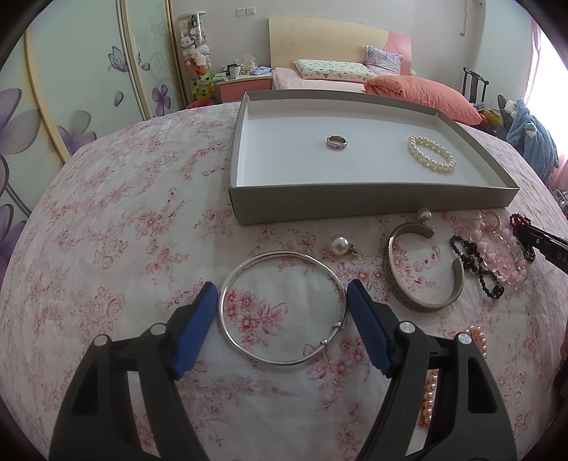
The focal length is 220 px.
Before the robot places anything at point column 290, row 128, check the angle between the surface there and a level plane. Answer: Around 2 deg
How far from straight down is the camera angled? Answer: Around 38 deg
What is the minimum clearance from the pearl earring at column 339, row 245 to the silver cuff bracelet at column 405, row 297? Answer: Around 1.8 centimetres
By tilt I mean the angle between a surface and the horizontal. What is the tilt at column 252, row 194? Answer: Around 88 deg
